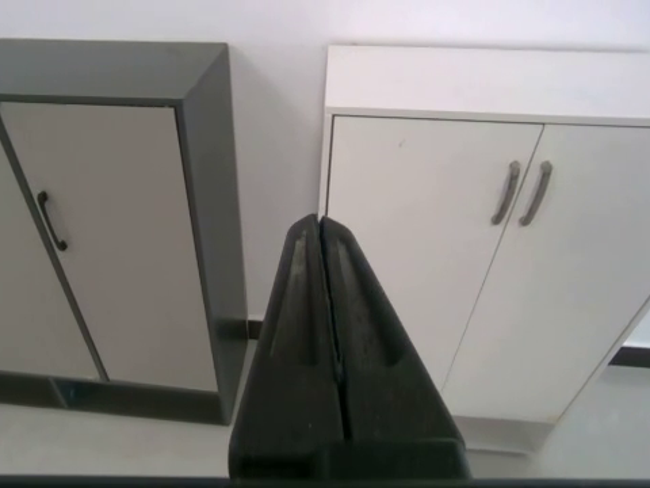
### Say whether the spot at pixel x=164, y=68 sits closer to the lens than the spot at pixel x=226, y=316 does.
Yep.

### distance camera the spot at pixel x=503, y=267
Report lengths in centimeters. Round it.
68

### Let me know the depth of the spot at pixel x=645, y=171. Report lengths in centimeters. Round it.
58

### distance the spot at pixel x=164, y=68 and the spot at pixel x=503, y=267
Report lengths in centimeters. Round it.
56

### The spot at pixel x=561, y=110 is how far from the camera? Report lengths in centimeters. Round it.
55

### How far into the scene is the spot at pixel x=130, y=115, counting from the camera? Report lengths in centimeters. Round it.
54

